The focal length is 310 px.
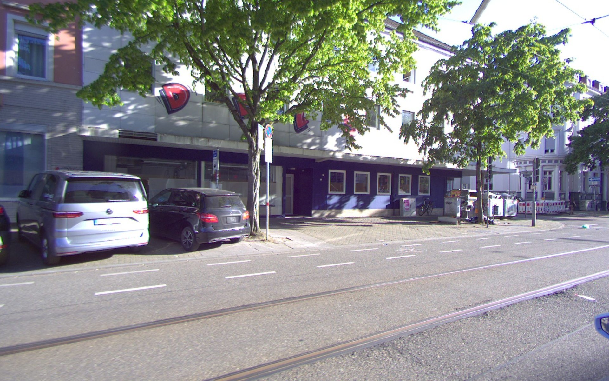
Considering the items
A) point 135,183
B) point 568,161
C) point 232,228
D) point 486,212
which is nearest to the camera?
point 135,183

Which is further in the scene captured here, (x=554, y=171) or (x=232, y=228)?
(x=554, y=171)

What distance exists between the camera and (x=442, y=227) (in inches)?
537

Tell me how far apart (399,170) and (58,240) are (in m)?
18.1

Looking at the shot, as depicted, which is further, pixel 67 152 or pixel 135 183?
pixel 67 152

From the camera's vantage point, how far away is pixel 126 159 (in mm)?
14907

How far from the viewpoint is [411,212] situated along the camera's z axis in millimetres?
19776

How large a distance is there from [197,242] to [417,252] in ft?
19.1

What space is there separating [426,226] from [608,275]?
8009 mm

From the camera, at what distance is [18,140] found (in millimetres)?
10977

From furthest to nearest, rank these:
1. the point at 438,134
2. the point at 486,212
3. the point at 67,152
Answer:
the point at 486,212 → the point at 438,134 → the point at 67,152

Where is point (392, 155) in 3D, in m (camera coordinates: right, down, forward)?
(4.86, -2.02, 17.75)

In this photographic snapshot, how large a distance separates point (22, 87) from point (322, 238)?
11.6 m

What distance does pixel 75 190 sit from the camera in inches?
246

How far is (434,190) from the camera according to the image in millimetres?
22086

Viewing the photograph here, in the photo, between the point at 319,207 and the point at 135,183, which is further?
the point at 319,207

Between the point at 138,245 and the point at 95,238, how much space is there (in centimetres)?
138

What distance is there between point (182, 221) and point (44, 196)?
294 centimetres

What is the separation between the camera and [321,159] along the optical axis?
17218 millimetres

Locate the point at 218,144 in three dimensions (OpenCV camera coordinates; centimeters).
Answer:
(-388, -202, 1373)

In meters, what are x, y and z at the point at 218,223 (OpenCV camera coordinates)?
(-2.36, 0.78, 8.27)

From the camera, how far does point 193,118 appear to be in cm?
1376

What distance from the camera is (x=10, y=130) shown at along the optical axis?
35.8ft
